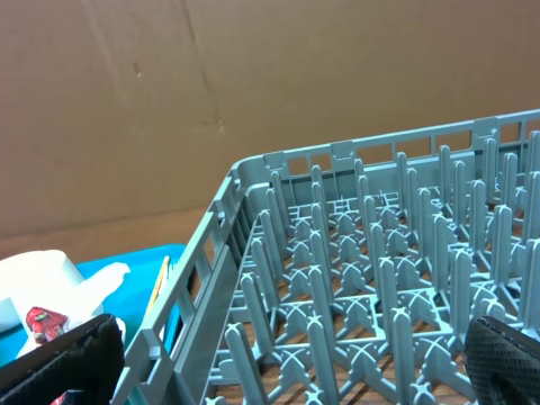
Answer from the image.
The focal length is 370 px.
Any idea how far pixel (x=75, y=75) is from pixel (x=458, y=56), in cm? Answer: 58.7 centimeters
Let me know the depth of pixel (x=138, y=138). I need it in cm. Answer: 62.1 centimeters
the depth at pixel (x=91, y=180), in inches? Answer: 26.1 inches
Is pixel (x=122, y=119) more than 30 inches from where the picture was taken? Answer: no
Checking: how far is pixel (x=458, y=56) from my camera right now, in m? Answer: 0.520 meters
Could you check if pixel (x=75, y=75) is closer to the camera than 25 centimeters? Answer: no
